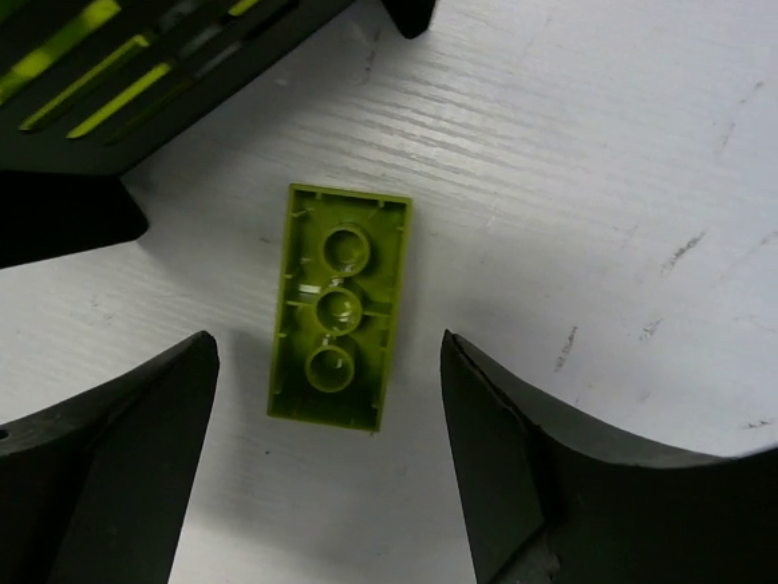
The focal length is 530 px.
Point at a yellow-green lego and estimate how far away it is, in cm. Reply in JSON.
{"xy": [340, 307], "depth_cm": 15.3}
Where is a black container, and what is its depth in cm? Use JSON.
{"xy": [123, 54], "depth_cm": 8.1}
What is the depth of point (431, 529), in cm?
17.2
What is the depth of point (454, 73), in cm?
14.8
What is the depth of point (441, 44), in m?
0.147
